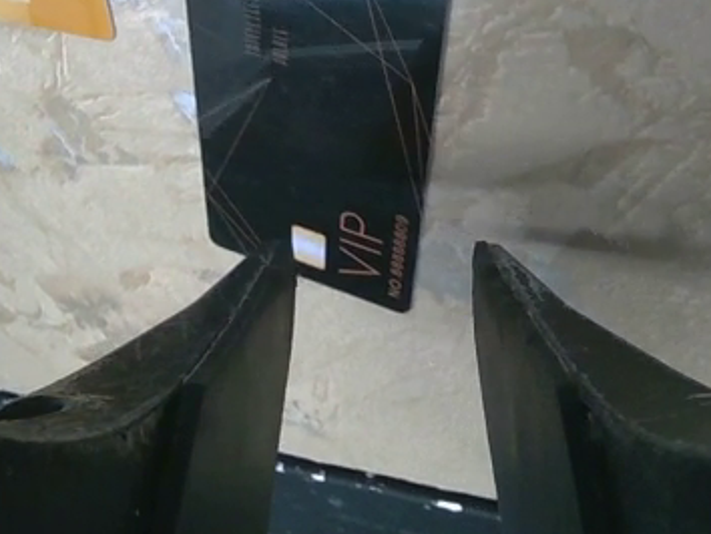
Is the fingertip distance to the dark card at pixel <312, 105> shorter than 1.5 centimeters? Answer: no
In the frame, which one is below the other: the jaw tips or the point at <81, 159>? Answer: the jaw tips
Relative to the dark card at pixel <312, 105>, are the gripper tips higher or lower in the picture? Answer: lower
